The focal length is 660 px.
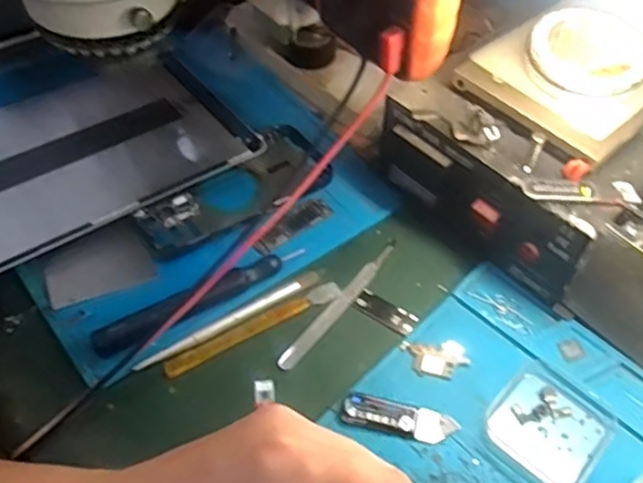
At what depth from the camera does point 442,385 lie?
0.40m

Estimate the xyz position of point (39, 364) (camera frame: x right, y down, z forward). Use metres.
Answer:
(-0.168, 0.073, 0.405)

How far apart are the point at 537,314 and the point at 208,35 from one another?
0.37 m

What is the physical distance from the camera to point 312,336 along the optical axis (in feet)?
1.37

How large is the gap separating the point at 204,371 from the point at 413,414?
0.423 ft

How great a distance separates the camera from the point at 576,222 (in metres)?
0.37

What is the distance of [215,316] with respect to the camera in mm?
420

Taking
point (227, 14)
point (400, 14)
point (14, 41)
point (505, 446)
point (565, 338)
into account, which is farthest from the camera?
point (227, 14)

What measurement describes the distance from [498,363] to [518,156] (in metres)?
0.13

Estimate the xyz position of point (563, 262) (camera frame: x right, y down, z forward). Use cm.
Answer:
(15.0, 1.3, 39.5)

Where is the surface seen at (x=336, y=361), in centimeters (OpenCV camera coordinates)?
(1.0, 7.4, 40.6)

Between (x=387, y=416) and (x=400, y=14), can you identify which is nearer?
(x=400, y=14)

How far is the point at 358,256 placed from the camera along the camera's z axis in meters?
0.46

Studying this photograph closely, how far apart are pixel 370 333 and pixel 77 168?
0.25 m

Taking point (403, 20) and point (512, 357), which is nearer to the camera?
point (403, 20)

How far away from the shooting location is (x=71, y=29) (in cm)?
37.8

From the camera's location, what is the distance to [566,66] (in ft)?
1.30

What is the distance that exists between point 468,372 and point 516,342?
4.0 centimetres

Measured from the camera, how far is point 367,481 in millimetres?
231

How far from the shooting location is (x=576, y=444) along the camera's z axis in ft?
1.21

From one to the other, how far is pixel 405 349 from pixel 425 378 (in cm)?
2.3

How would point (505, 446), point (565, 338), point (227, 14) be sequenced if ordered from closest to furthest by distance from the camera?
point (505, 446), point (565, 338), point (227, 14)

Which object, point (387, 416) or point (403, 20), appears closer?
point (403, 20)
